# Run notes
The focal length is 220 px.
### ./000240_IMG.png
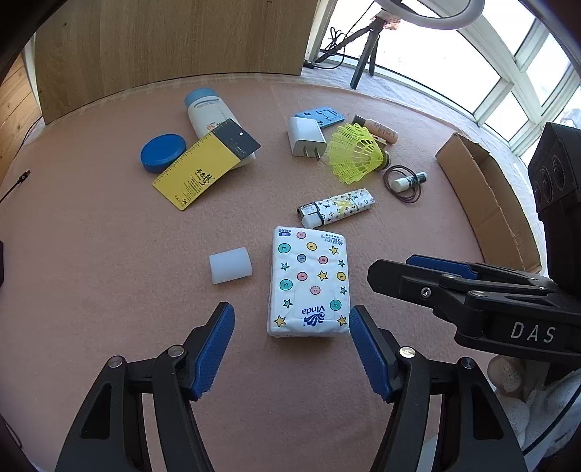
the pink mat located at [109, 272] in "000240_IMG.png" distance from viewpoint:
13.7 cm
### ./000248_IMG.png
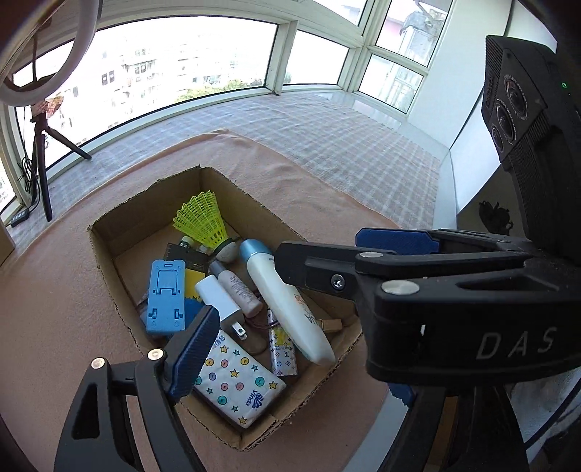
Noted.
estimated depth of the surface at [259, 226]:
24.7 cm
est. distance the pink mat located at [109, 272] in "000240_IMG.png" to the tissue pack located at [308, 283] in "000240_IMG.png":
16.1 cm
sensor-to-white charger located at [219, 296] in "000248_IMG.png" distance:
18.8 cm
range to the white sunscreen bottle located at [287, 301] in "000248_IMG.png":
17.5 cm
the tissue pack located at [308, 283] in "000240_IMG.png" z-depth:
14.3 cm
